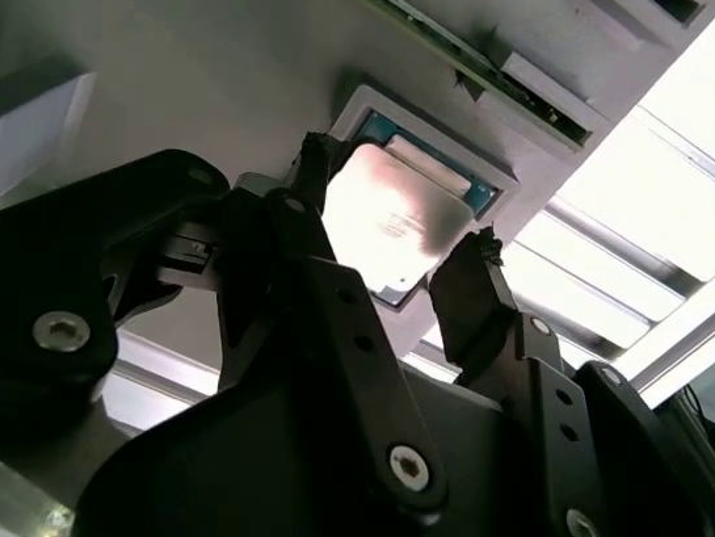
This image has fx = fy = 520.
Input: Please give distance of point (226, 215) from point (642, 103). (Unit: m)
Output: Point (642, 103) lies at a distance from point (226, 215) of about 0.132m.
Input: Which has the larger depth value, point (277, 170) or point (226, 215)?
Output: When point (277, 170) and point (226, 215) are compared by camera distance, the farther is point (277, 170).
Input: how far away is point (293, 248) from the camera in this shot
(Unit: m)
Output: The z-distance from the camera to point (293, 248) is 0.097m.
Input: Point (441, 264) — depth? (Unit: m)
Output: Looking through the camera, point (441, 264) is about 0.159m away.
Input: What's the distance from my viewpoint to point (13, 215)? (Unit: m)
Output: Point (13, 215) sits 0.075m from the camera.
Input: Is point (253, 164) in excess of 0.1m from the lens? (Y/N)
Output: Y
